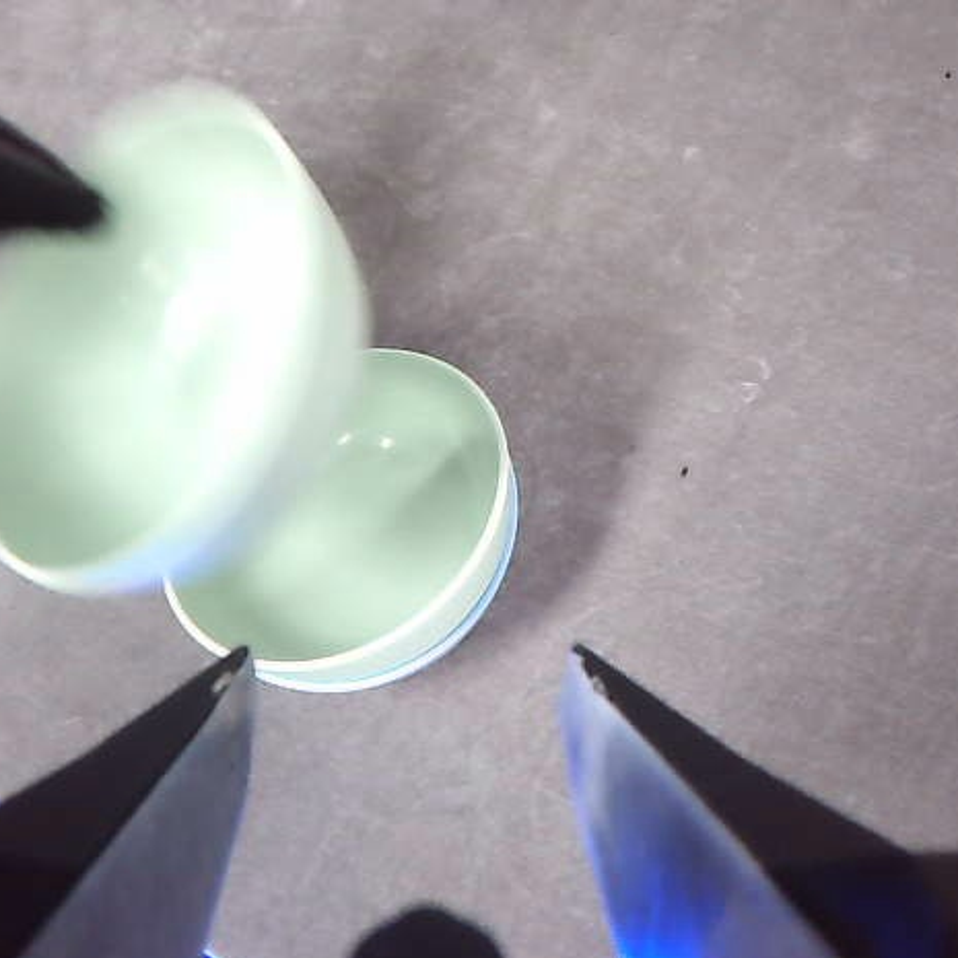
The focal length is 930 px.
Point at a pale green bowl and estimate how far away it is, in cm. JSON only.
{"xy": [155, 375], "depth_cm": 29.9}
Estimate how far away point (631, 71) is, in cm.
47.4
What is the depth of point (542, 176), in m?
0.459
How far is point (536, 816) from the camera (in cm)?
34.6
